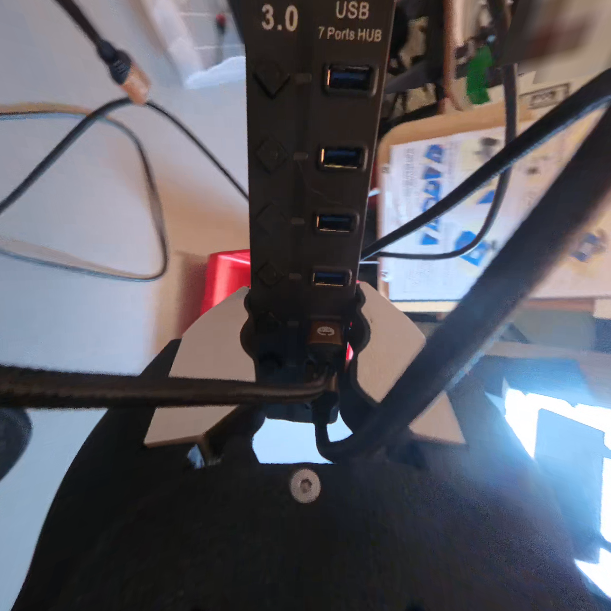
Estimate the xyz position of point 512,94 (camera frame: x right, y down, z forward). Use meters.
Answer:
(0.102, -0.104, 0.127)

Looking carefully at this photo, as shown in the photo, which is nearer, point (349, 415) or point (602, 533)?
point (349, 415)

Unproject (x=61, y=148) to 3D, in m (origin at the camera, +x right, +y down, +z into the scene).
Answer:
(-0.247, -0.159, 0.259)

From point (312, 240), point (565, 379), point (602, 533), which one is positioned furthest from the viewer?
point (565, 379)

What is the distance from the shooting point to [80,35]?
0.867 feet

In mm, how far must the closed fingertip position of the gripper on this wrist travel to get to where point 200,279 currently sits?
287

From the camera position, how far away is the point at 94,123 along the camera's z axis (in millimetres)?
277

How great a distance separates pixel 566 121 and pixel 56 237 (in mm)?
377

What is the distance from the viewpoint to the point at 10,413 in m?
0.236

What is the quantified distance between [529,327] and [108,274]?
3.483 m

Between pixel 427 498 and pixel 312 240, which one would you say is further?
pixel 312 240

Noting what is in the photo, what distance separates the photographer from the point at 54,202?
259 mm

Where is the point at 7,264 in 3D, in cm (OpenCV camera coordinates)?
(-27.7, -3.8, 23.9)

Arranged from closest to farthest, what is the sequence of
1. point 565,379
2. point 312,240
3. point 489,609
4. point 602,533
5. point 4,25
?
point 489,609 → point 312,240 → point 4,25 → point 602,533 → point 565,379

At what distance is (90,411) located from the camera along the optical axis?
293 millimetres

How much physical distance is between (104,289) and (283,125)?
30.9 cm

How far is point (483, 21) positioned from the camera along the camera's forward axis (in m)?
1.609

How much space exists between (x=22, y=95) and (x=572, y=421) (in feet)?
2.311

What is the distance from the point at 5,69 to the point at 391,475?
0.415 meters

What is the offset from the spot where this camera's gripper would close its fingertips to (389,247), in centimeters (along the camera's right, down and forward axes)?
(16.5, -10.6, 35.8)

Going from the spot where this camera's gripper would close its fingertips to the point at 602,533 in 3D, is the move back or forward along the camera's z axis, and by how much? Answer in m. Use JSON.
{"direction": "forward", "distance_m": 0.159}

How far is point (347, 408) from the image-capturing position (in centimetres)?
7.9

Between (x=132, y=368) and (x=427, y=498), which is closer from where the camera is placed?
(x=427, y=498)

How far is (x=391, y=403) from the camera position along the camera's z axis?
0.061 metres

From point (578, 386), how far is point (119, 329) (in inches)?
24.31

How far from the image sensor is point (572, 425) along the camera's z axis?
330mm

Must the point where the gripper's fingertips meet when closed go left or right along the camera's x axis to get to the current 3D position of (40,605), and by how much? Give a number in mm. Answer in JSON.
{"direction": "left", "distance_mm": 40}
